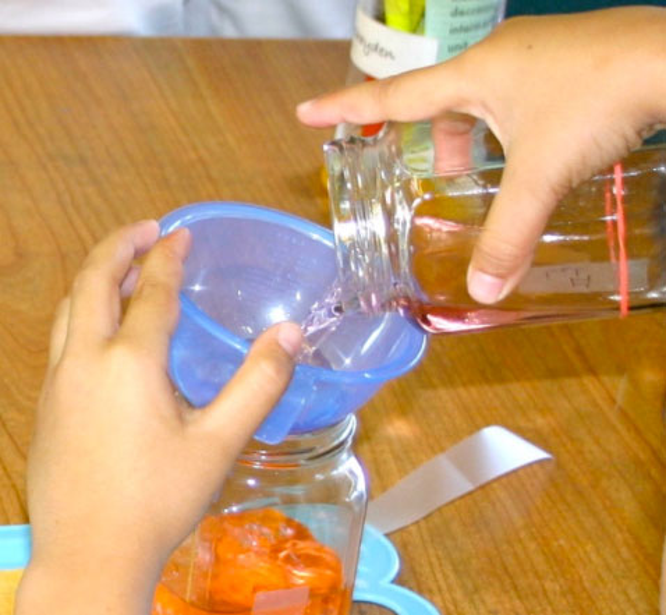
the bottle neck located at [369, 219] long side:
6.5 cm
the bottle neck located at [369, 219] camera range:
75.7 cm
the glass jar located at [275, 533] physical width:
6.8 cm
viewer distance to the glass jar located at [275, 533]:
77.4 cm
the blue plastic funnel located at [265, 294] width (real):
10.2 cm
